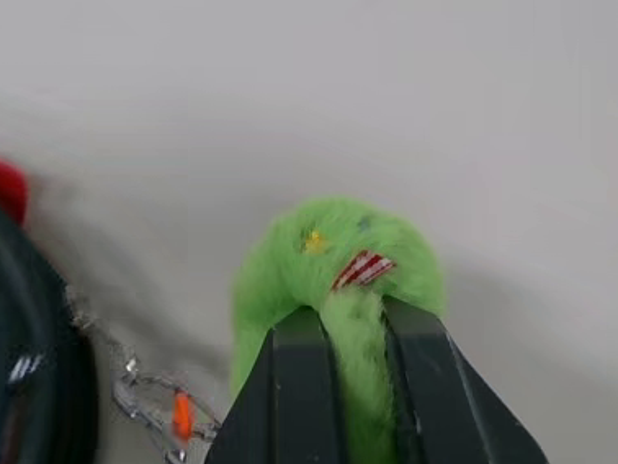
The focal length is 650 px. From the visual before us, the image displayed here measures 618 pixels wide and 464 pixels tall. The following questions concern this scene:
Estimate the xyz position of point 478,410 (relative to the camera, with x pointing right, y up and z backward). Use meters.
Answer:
(0.017, -0.019, -0.066)

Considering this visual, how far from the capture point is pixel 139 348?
0.148 m

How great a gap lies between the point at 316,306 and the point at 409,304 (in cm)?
1.3

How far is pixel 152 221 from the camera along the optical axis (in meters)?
0.170

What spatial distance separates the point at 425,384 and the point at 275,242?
0.121ft

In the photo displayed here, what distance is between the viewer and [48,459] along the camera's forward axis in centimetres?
12.0

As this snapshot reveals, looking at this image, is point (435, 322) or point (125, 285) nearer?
point (435, 322)

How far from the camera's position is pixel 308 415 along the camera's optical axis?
2.55 inches

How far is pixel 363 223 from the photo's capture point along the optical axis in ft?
0.308

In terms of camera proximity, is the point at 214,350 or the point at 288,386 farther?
the point at 214,350

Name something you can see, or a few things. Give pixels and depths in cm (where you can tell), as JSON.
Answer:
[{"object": "green tag", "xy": [334, 268], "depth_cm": 8.9}, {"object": "little clip chain", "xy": [154, 415]}]

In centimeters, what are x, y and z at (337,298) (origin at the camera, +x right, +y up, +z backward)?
(0.4, -0.9, -8.6)

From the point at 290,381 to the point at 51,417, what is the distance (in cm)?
7.6

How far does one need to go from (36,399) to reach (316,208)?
73 mm

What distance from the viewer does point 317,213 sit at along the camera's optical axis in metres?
0.097

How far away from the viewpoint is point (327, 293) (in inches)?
3.43

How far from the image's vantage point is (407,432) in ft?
0.212
